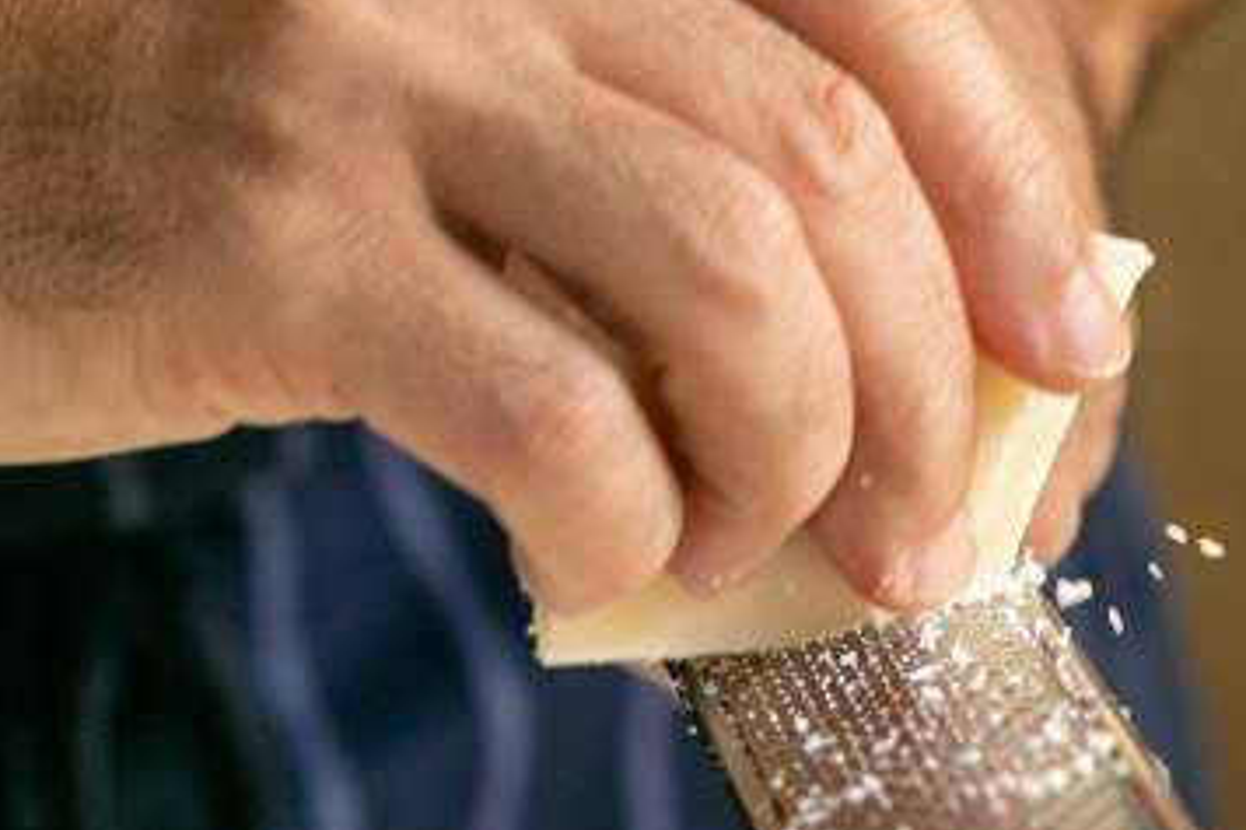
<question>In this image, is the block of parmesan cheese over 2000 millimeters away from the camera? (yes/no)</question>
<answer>no</answer>
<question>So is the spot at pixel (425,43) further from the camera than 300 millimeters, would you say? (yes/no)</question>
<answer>yes</answer>
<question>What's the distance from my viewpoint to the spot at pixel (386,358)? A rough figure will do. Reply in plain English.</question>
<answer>Along the camera's viewing axis, the spot at pixel (386,358) is 771 millimeters out.</answer>
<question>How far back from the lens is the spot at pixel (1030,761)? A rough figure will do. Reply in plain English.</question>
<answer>The spot at pixel (1030,761) lies at roughly 780 millimeters from the camera.</answer>
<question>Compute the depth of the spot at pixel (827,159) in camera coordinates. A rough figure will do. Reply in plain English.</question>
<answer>Seen from the camera, the spot at pixel (827,159) lies at a depth of 770 millimeters.</answer>
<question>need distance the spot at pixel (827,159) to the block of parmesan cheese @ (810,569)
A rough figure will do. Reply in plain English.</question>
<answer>The distance from the spot at pixel (827,159) to the block of parmesan cheese @ (810,569) is 61 millimeters.</answer>
